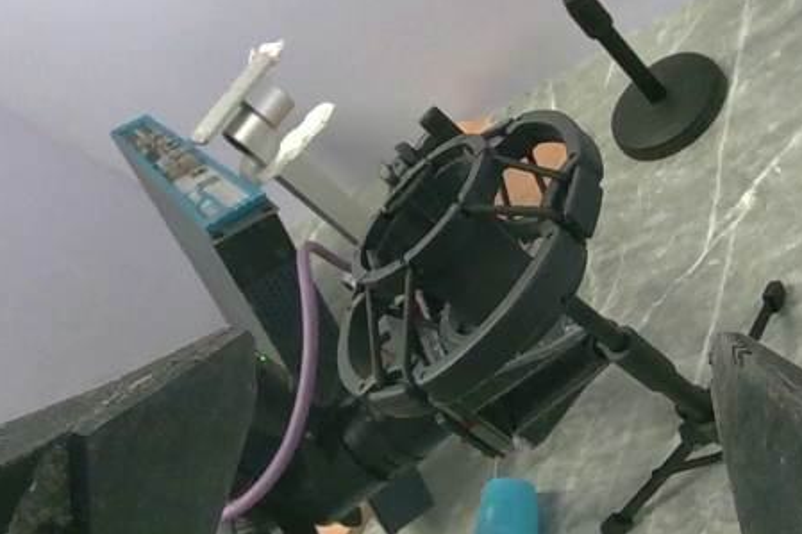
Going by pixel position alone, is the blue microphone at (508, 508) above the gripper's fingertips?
No.

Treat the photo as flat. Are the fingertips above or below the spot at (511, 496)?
The fingertips appear above the spot at (511, 496) in the photo.

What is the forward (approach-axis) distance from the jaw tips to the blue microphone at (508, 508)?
About 4.8 inches, forward only.

